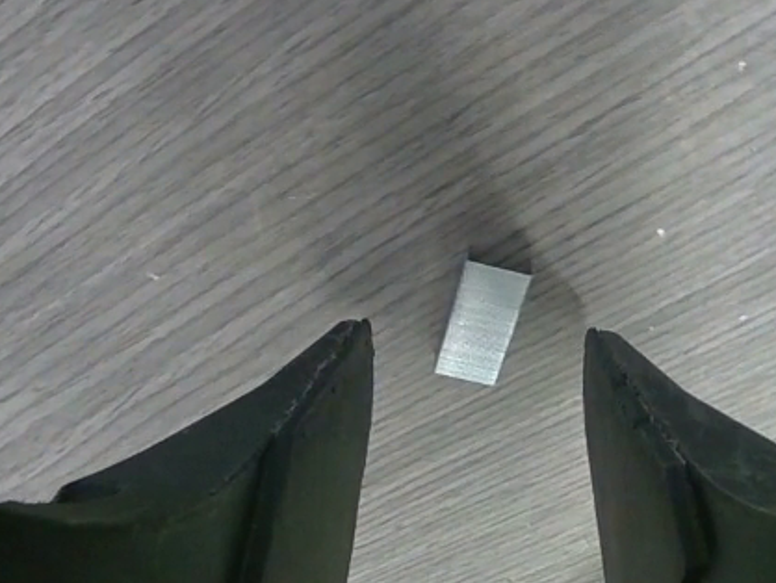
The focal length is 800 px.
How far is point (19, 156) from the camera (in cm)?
14.4
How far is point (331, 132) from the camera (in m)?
0.141
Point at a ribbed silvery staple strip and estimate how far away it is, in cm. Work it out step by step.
Position in the image: (491, 292)
Edges: (452, 315), (511, 332)
Span in pixels = √((511 - 452)² + (332 - 315)²) = 61 px
Physical span ≈ 1.2 cm
Depth = focal length · physical span / span in pixels = 800 · 1.2 / 61 = 15.7 cm
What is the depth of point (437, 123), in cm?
13.9
